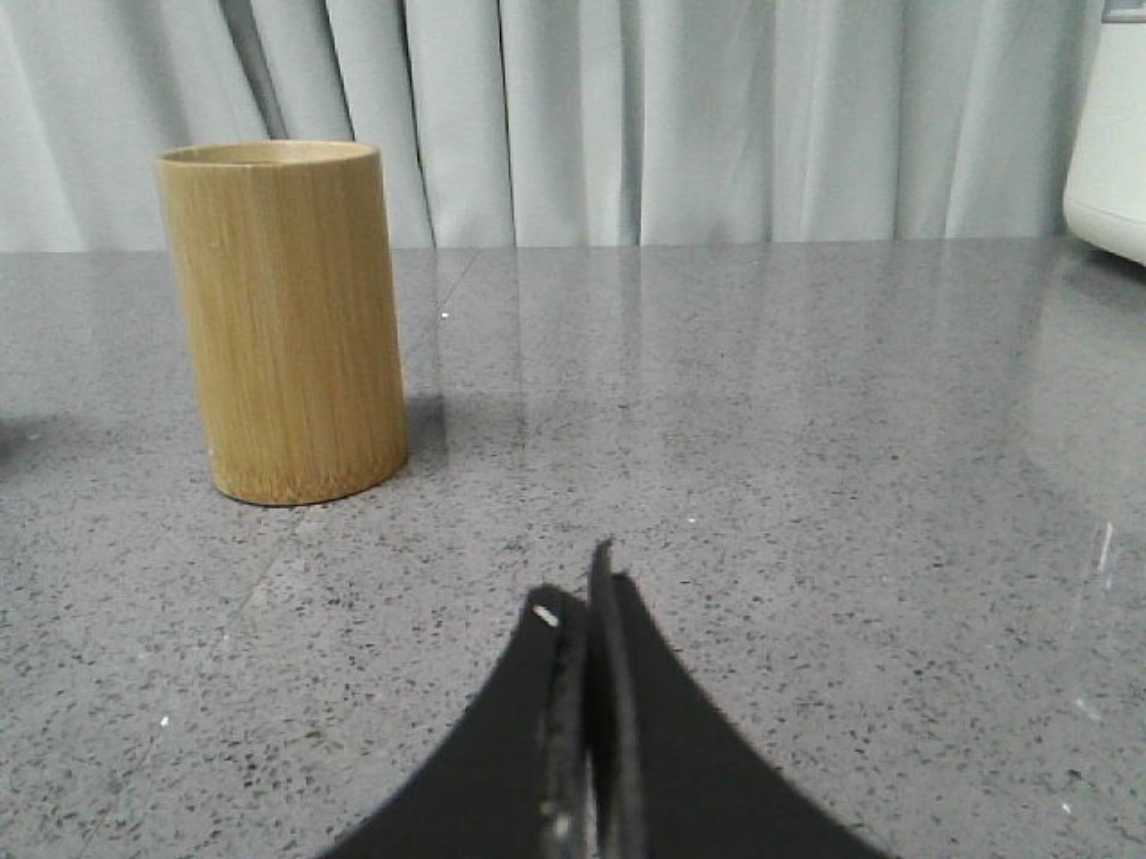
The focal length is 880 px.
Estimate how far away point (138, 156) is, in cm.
75.0
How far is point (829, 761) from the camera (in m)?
0.217
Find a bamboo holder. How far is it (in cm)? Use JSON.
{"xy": [276, 222], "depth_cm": 30.5}
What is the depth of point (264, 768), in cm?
22.1
